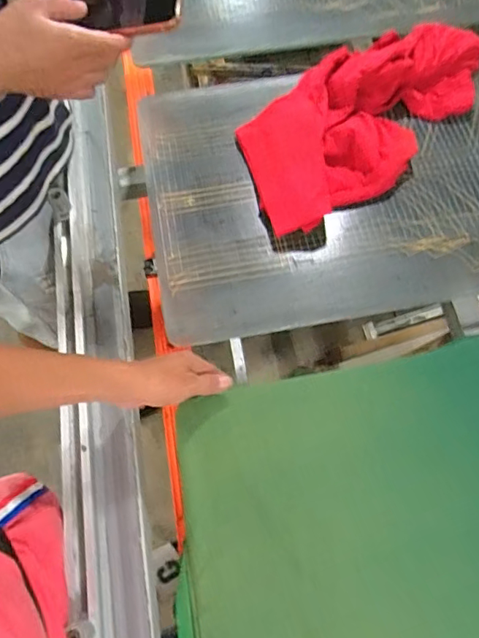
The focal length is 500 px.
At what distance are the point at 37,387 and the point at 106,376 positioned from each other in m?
0.07

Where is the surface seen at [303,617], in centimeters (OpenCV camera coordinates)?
(6.7, 31.3, 52.8)

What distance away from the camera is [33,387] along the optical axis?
46.9 centimetres

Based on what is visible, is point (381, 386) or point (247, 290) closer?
point (381, 386)

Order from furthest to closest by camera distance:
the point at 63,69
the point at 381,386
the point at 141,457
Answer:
the point at 141,457, the point at 381,386, the point at 63,69

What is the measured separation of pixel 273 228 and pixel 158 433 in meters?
0.82

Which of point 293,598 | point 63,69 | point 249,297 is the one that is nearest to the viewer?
point 63,69

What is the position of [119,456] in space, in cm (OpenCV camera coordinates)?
(-13.9, 15.9, 58.2)

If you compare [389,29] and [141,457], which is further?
[141,457]

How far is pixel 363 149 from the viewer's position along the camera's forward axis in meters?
0.72

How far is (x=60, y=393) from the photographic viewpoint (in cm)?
48.8

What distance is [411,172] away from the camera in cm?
73.2

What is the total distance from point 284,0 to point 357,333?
2.721 feet

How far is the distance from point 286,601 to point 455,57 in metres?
0.81

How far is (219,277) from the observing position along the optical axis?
68.0 centimetres

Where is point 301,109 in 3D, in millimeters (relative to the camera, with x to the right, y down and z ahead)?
(91, -310, 732)

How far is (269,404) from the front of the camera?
0.61 m

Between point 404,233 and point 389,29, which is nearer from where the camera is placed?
point 404,233

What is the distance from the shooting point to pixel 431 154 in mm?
750

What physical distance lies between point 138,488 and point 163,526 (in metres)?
0.75

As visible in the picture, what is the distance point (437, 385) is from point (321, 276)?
20.4cm

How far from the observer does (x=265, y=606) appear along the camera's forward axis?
531 mm

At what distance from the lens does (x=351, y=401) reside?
0.61m
